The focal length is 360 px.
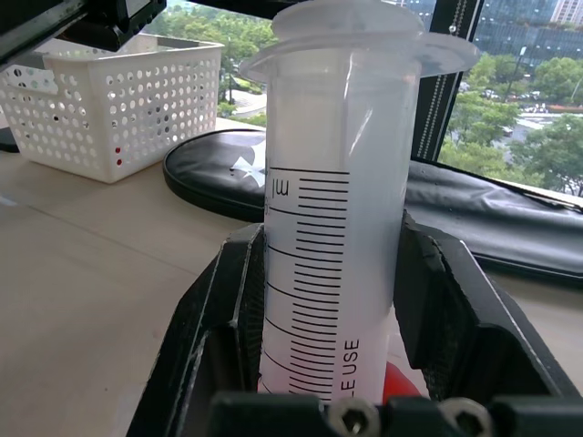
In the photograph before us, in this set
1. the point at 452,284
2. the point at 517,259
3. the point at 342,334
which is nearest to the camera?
the point at 452,284

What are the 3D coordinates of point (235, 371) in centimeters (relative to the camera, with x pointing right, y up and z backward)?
(-0.9, -2.8, -6.5)

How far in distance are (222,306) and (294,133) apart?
0.144 feet

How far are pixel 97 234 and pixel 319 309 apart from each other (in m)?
0.277

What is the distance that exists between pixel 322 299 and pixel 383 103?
0.160 ft

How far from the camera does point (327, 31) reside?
0.080m

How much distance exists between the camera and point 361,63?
0.262ft

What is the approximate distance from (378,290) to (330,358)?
0.021 meters

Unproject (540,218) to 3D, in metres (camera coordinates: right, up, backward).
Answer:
(0.241, -0.001, -0.333)

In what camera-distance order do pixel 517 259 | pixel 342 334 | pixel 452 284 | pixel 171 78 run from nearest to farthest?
pixel 452 284 → pixel 342 334 → pixel 517 259 → pixel 171 78

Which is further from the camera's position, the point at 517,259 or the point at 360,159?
the point at 517,259

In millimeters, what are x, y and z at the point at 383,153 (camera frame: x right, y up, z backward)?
(23, 15, -84)

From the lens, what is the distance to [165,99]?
0.406 meters

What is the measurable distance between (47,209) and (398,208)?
0.351 m

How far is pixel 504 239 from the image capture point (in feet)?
0.993

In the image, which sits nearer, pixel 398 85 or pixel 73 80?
pixel 398 85

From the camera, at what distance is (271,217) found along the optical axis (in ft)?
0.308

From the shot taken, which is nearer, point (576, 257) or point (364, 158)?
point (364, 158)

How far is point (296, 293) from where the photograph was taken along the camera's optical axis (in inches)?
3.57

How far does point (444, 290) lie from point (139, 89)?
38.3 cm

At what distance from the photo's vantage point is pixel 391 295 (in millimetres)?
95

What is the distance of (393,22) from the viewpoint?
80mm

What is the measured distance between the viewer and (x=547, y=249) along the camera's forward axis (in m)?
0.296
